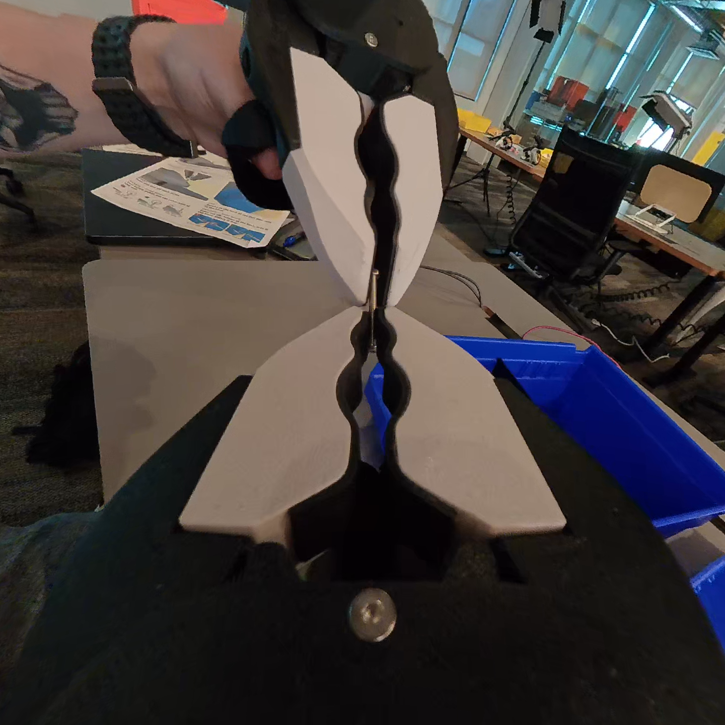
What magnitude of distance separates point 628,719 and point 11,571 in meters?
0.46

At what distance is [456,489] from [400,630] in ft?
0.08

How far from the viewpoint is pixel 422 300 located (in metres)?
0.67

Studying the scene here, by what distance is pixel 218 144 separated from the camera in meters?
0.22

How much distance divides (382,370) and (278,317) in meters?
0.18

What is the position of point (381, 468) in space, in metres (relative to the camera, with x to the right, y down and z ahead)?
(0.019, 0.099, 0.389)

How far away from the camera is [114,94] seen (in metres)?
0.22

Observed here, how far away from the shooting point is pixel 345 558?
1.055 ft

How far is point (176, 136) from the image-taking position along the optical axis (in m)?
0.24

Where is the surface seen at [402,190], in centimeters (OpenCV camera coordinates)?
(1.6, -6.6, 14.8)

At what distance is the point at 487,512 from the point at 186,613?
46 mm

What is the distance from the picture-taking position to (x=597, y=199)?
1.84 meters

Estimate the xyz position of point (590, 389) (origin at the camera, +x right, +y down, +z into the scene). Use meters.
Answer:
(0.283, 0.030, 0.490)

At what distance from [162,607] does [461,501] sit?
0.05 m

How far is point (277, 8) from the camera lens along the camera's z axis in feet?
0.45

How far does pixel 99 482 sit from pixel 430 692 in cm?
120.7

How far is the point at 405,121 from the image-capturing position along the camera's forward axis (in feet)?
0.51

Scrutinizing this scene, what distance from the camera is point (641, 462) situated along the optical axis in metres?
0.43
